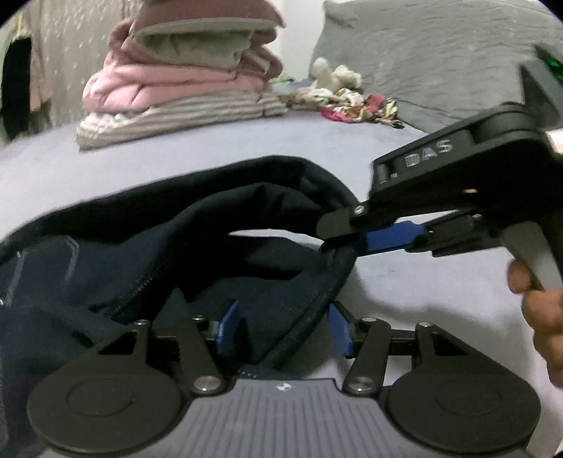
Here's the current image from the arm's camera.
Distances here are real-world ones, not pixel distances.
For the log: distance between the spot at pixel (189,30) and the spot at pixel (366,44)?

The spot at pixel (189,30) and the spot at pixel (366,44) sit about 862 mm from each other.

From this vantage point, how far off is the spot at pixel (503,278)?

The estimated depth of the spot at pixel (503,278) from the camera is 245 mm.

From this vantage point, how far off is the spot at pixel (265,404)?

As far as I can tell, the spot at pixel (265,404) is 53 mm from the camera.

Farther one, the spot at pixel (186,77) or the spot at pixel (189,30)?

Of the spot at pixel (186,77) and the spot at pixel (189,30), the camera is farther from the spot at pixel (186,77).

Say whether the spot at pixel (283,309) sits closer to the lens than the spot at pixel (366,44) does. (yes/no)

yes

